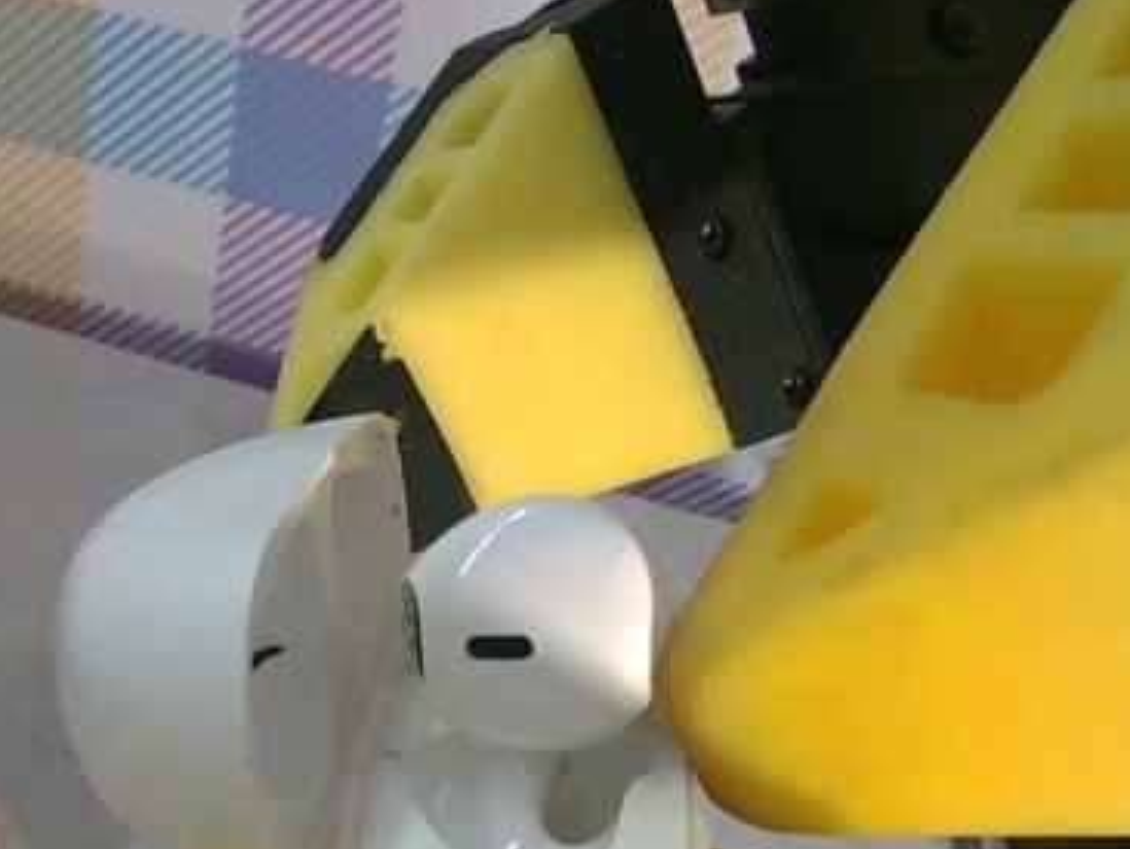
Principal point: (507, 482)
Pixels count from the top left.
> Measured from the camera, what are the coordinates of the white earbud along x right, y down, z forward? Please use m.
(0.001, 0.008, 0.068)
